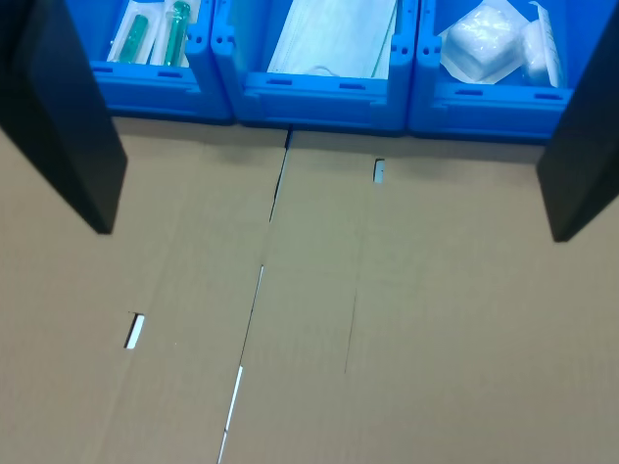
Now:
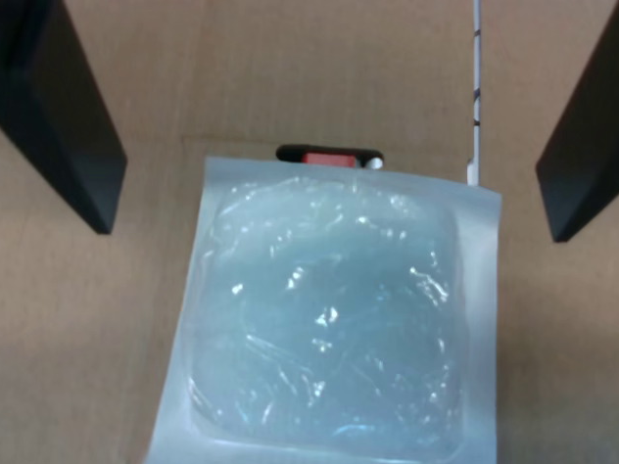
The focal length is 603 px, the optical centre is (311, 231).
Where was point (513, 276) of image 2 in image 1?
out of view
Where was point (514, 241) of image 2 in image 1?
out of view
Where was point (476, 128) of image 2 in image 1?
out of view
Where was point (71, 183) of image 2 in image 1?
on the gripper
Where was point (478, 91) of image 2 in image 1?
out of view
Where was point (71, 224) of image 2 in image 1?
out of view
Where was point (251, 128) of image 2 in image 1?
out of view
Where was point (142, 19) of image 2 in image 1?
[76, 446]
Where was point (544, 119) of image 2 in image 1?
out of view
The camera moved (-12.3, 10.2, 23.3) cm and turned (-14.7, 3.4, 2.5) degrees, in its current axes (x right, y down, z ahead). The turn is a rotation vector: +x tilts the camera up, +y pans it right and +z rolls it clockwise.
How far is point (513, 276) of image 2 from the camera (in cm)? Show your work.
Match in image 1: out of view, so can't triangulate
Depth ≈ 14.5 cm
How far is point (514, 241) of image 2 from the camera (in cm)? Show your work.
Match in image 1: out of view, so can't triangulate
Depth ≈ 14.8 cm
